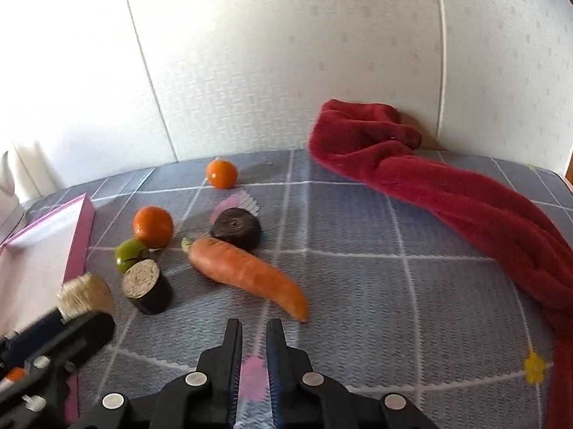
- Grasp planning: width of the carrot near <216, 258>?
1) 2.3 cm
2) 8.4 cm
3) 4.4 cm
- 1) 2.3 cm
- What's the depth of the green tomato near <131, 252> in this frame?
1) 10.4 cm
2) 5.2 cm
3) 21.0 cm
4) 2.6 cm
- 3) 21.0 cm
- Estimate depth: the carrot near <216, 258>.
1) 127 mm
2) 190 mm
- 2) 190 mm
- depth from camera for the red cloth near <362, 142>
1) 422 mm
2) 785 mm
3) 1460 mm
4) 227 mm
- 4) 227 mm
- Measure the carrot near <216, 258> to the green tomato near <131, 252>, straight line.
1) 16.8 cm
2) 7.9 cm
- 2) 7.9 cm
